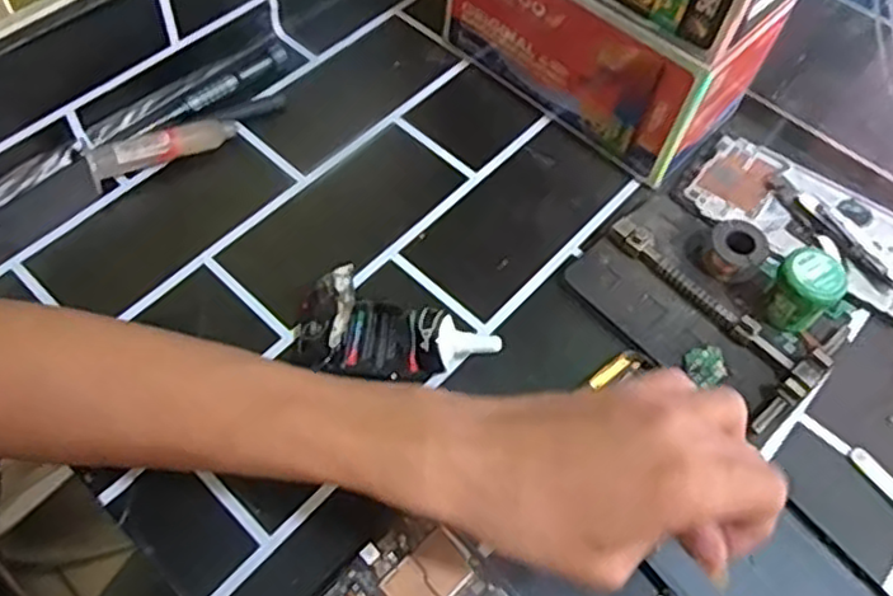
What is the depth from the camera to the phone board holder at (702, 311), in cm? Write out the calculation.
Edge pixels: (604, 231), (813, 391)
Physical size parallel to the image plane ≈ 14.1 cm
Size in pixels = √((813 - 604)² + (391 - 231)²) = 263 px
Focal length ≈ 800 px
Distance = focal length × physical size / size in pixels = 800 × 14.1 / 263 = 42.9 cm
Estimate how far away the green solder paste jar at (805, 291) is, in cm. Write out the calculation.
Edge pixels: (824, 250), (780, 331)
Physical size parallel to the image plane ≈ 4.7 cm
Size in pixels = √((824 - 780)² + (331 - 250)²) = 92 px
Distance = focal length × physical size / size in pixels = 800 × 4.7 / 92 = 40.9 cm
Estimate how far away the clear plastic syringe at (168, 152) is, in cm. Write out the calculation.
Edge pixels: (88, 170), (236, 124)
Physical size parallel to the image plane ≈ 9.2 cm
Size in pixels = √((236 - 88)² + (170 - 124)²) = 155 px
Distance = focal length × physical size / size in pixels = 800 × 9.2 / 155 = 47.5 cm
